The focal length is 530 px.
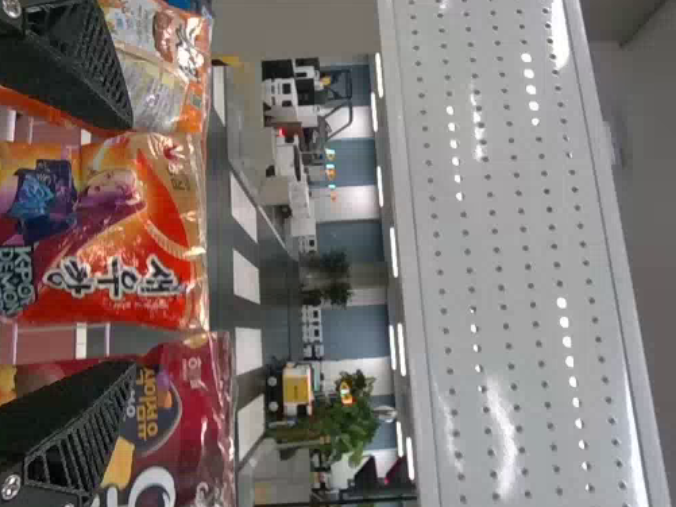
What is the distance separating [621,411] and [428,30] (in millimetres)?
366

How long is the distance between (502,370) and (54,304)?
1.096ft

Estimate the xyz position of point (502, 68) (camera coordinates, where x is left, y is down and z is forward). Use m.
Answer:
(-0.149, -0.168, 0.477)

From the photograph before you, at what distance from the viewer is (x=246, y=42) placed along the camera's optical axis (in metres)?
2.435

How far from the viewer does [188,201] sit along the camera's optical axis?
420 millimetres

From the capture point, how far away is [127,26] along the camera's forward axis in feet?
1.395

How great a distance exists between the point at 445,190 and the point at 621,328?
181mm

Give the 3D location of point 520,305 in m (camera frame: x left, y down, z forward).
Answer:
(-0.149, 0.043, 0.436)

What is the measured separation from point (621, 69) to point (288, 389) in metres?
5.855

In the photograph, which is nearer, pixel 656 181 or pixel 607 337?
pixel 607 337

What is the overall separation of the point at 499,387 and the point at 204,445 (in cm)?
23.3

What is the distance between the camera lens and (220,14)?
7.308 ft

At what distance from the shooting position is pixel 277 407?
7.333 metres

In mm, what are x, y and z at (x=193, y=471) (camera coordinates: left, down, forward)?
(107, 163, 397)

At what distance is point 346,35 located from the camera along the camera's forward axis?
2.422 metres

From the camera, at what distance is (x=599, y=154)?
1.516 ft

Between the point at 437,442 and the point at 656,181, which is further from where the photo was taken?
the point at 656,181

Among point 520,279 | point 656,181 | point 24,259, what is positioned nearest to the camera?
point 24,259

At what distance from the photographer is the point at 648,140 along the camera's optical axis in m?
2.359

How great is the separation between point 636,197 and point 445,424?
96.25 inches

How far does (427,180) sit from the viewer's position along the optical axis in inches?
17.94

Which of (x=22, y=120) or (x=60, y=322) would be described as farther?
(x=22, y=120)

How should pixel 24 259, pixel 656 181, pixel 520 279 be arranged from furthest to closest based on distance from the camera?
pixel 656 181 > pixel 520 279 > pixel 24 259
